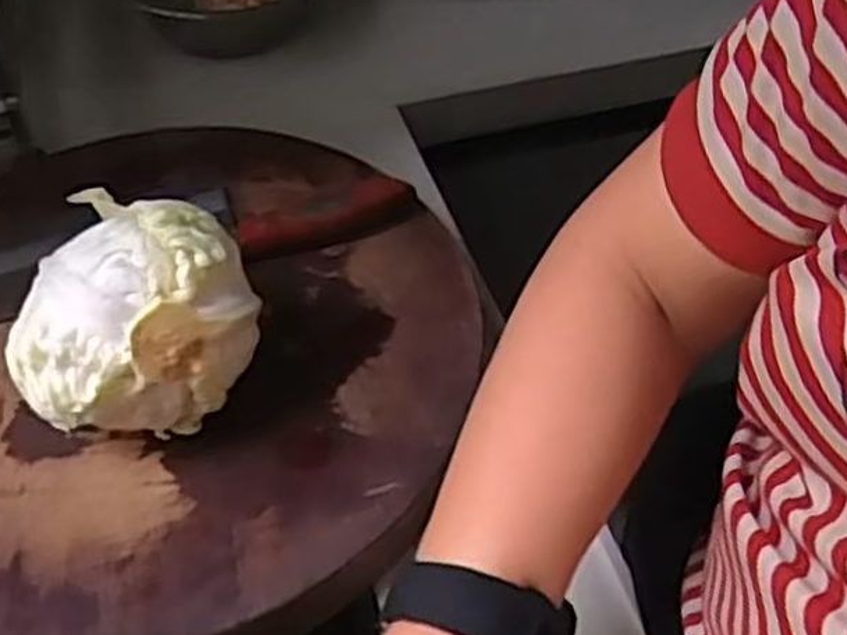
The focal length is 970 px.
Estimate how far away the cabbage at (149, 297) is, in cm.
48.3
